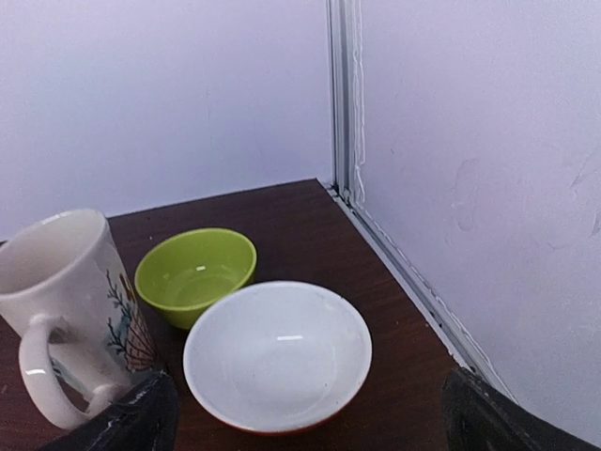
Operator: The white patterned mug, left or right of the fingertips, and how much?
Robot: 12 cm to the left
